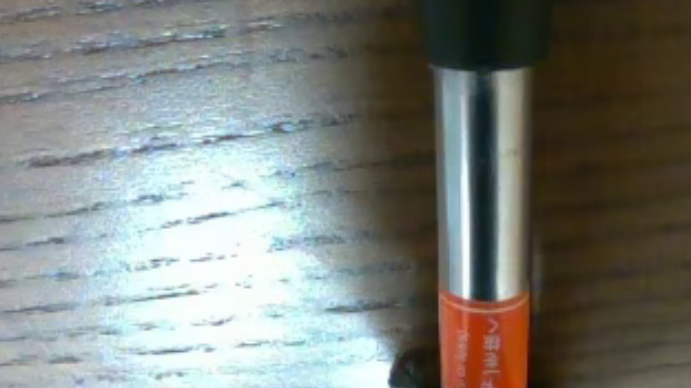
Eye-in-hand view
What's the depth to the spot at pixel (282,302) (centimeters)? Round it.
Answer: That's 9 cm.
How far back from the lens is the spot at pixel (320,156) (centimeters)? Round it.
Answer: 8 cm, roughly.
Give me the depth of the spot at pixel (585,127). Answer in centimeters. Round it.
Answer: It's 7 cm away.
